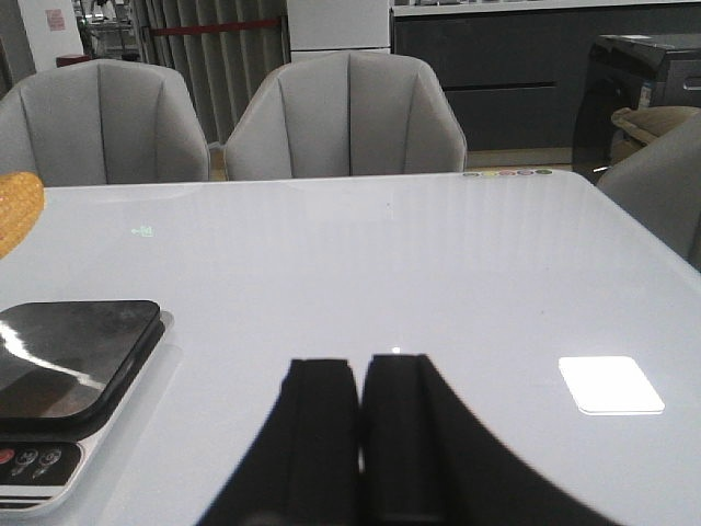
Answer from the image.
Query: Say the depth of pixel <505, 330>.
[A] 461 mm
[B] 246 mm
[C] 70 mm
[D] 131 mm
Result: A
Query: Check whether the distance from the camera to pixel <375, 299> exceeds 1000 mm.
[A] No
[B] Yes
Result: A
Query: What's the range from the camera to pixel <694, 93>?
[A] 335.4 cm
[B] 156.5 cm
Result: B
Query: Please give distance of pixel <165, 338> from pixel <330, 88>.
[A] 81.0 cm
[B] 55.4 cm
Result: A
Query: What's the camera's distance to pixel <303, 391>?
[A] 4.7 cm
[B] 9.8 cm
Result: B
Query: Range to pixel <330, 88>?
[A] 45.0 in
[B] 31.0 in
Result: A
